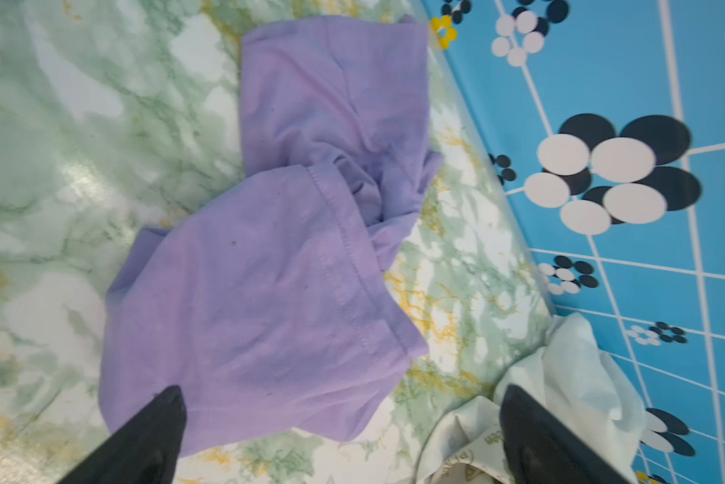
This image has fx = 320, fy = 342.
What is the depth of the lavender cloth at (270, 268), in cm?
23.7
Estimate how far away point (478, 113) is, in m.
0.443
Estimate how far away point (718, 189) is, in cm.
31.7
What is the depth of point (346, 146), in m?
0.317
